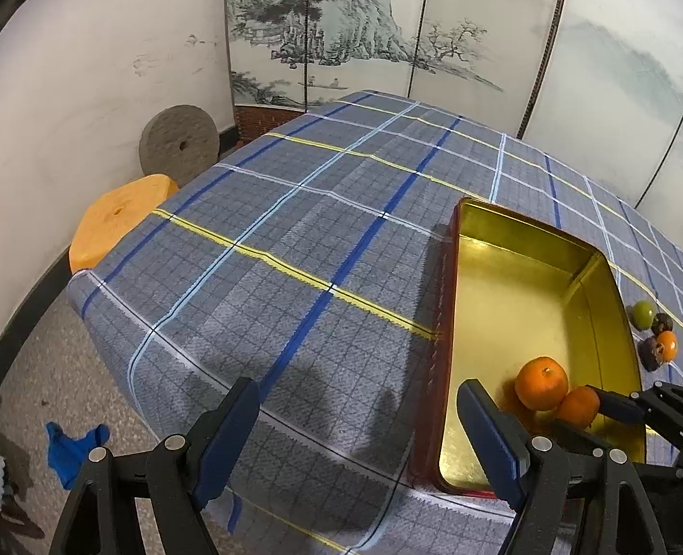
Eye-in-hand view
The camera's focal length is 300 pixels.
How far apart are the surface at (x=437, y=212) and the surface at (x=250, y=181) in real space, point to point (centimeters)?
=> The distance is about 22 cm.
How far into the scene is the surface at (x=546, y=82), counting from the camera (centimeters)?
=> That's 58 cm.
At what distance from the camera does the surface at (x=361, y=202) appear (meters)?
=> Roughly 0.31 m from the viewpoint.
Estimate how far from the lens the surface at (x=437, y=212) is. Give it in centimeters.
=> Around 31 cm.
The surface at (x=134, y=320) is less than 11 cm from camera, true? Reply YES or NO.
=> NO
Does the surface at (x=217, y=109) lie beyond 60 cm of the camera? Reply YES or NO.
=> YES
